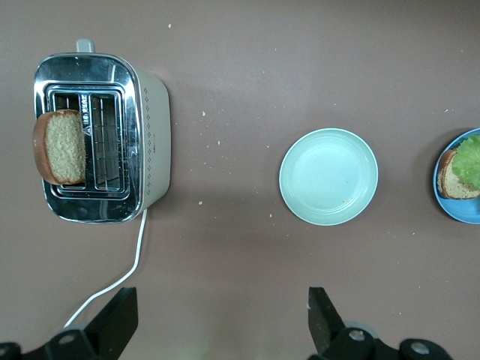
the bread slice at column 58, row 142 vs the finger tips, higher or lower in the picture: higher
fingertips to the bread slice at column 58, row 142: left 0.238 m; up 0.098 m; forward 0.234 m
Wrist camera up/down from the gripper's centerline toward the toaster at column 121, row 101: up
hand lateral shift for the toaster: left 0.160 m
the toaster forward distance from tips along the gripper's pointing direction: 0.254 m
